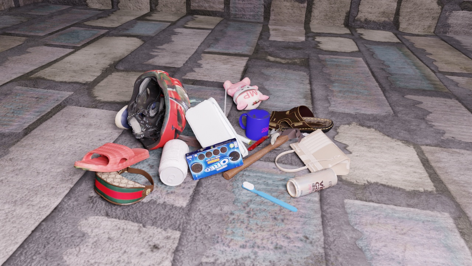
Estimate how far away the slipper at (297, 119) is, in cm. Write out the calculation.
Edge pixels: (269, 116), (333, 123)
True size across the view ≈ 23.0 cm
Size in the image = √((333 − 269)² + (123 − 116)²) = 64 px
Focal length ≈ 340 px
Distance = focal length × true size ÷ size in the image = 340 × 23.0 ÷ 64 = 122.2 cm
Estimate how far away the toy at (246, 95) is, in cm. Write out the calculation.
Edge pixels: (227, 80), (250, 109)
True size across the view ≈ 15.5 cm
Size in the image = √((250 − 227)² + (109 − 80)²) = 37 px
Distance = focal length × true size ÷ size in the image = 340 × 15.5 ÷ 37 = 142.4 cm
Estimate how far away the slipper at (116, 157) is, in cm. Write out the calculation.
Edge pixels: (82, 157), (148, 157)
True size across the view ≈ 18.4 cm
Size in the image = 148 − 82 = 66 px
Distance = focal length × true size ÷ size in the image = 340 × 18.4 ÷ 66 = 94.8 cm
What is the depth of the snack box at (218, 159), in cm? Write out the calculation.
Edge pixels: (188, 167), (240, 151)
True size across the view ≈ 15.2 cm
Size in the image = √((240 − 188)² + (167 − 151)²) = 54 px
Distance = focal length × true size ÷ size in the image = 340 × 15.2 ÷ 54 = 95.7 cm
